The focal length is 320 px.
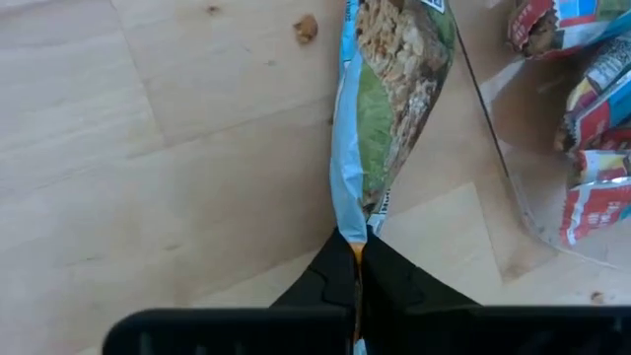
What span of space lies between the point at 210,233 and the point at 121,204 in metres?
0.027

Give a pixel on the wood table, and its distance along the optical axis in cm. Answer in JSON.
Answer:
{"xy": [149, 148], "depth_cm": 9.6}

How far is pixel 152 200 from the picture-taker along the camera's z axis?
0.316ft

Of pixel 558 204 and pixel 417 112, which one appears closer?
pixel 417 112

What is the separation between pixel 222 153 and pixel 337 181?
0.125 ft

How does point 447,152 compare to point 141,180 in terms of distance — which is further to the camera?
point 447,152

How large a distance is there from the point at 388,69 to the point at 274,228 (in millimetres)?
61

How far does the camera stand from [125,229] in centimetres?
9.4

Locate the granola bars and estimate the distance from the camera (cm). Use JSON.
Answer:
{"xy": [389, 118], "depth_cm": 9.2}

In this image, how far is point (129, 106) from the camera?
0.094 metres

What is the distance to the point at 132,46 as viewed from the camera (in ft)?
0.309

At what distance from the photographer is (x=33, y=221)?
0.289 ft

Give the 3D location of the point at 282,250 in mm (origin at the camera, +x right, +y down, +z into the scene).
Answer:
(-12, 24, 108)

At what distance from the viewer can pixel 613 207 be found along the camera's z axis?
0.111 meters

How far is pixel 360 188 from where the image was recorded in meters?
0.092

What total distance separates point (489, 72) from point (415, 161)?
5.0 centimetres

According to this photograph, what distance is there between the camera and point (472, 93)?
0.128 meters

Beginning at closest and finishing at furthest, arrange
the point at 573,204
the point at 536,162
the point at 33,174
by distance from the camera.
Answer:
the point at 33,174 < the point at 573,204 < the point at 536,162

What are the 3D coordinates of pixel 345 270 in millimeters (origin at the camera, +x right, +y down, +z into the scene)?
(6, 21, 73)

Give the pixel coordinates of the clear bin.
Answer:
[544, 184]
